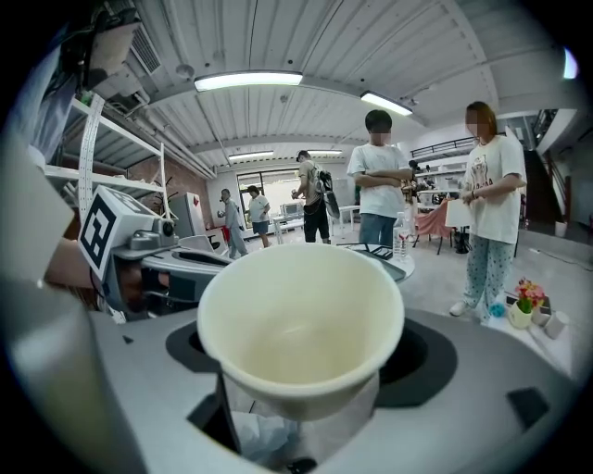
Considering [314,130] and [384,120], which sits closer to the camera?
[384,120]

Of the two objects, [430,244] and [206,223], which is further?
[206,223]

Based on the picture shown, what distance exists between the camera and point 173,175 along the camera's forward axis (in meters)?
2.31

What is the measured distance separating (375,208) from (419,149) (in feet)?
17.39

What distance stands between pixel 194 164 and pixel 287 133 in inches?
99.02

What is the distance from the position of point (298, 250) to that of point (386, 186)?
1109mm

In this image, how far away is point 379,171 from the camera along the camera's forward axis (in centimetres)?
90.4

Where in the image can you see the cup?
(301, 318)

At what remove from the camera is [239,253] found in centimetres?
297.4

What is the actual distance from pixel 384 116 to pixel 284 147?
3809mm

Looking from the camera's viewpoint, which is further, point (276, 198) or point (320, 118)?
point (276, 198)

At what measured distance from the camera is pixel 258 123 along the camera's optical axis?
2.51 meters

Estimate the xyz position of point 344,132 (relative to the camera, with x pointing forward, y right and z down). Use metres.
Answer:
(3.343, 1.260, -2.911)

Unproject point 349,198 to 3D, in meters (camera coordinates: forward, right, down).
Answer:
(5.399, 2.033, -1.505)

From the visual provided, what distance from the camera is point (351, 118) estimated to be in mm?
2591

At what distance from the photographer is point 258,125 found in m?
2.59

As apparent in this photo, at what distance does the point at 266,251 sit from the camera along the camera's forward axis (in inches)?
3.92

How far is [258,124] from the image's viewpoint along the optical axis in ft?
8.36
